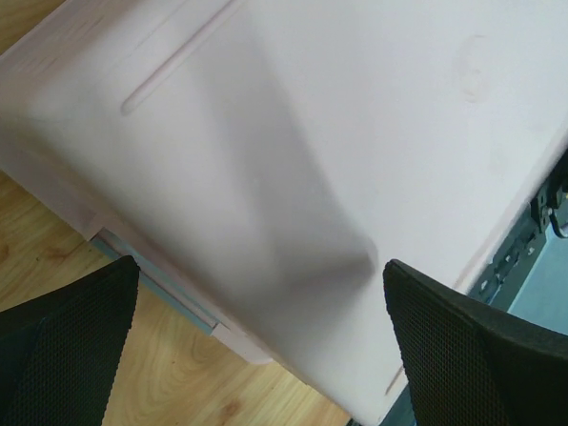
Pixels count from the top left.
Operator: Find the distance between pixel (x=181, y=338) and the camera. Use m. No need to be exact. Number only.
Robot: 0.21
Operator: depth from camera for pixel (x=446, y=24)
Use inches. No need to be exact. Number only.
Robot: 7
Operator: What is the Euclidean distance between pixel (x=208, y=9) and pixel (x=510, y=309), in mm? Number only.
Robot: 531
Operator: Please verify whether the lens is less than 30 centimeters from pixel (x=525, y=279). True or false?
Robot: False
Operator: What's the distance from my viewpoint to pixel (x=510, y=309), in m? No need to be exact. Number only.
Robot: 0.52
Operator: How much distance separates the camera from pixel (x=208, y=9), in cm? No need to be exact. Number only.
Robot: 11
